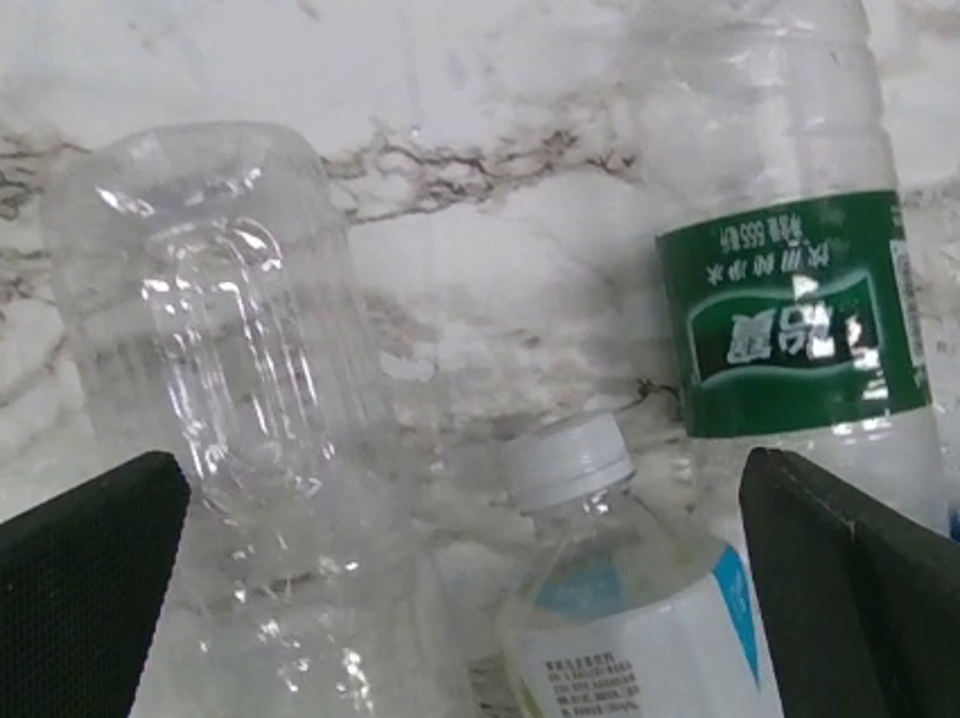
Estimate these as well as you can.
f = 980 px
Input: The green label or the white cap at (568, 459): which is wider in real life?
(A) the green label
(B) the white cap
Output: A
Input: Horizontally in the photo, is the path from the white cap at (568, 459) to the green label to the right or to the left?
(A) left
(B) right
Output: B
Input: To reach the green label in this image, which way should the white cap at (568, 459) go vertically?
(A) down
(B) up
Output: B
